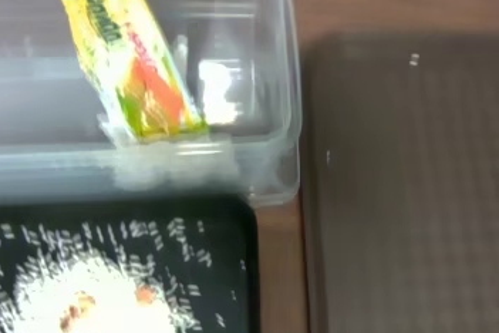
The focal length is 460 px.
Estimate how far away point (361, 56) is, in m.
0.42
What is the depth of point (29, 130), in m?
0.37
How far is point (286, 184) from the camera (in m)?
0.36
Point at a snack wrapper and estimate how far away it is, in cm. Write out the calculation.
Location: (121, 43)
Edge pixels: (79, 61), (161, 32)
Size in the image = sqrt((161 - 79)^2 + (61 - 32)^2) = 87 px
Actual size ≈ 5.6 cm
Distance = focal length * actual size / size in the image = 460 * 5.6 / 87 = 29.6 cm
